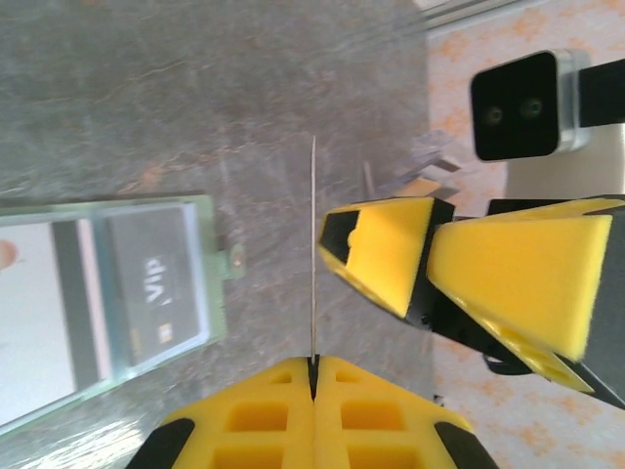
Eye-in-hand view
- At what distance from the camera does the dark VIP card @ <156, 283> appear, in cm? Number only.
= 23.0
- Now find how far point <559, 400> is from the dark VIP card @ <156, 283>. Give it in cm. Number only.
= 68.5
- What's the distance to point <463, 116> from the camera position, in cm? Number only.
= 71.6
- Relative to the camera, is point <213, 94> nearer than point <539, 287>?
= No
